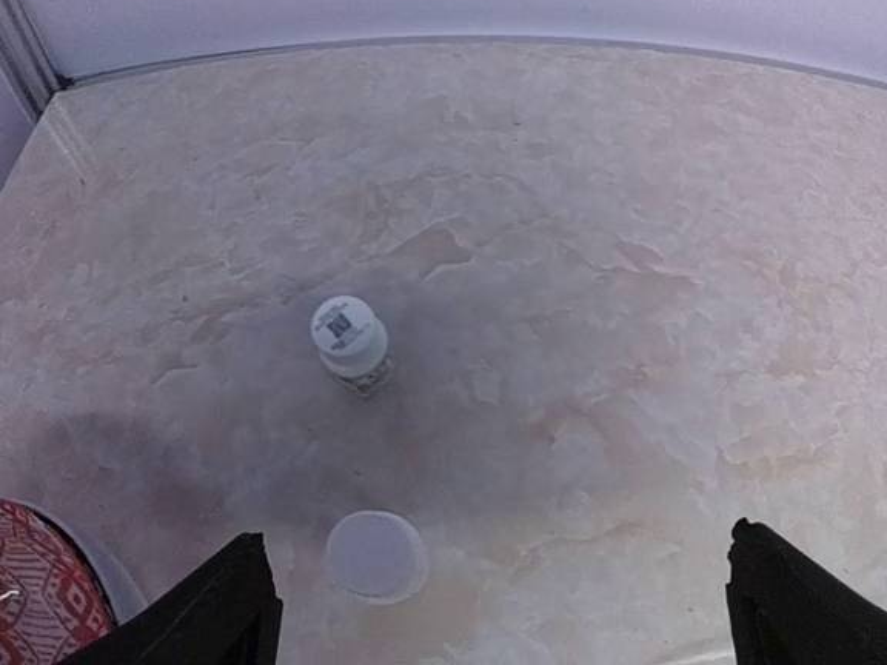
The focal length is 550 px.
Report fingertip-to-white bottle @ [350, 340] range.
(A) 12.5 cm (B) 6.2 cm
A

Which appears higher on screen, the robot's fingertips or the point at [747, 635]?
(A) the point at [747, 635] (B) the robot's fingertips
B

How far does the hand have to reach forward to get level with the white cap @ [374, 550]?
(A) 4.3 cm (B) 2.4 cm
A

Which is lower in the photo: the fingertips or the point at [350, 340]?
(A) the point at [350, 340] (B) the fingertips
B

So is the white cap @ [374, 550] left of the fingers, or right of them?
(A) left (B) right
A

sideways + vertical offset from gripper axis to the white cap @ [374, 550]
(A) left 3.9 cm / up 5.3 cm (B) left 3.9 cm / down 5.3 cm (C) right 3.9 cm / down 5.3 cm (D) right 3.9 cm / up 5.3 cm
B

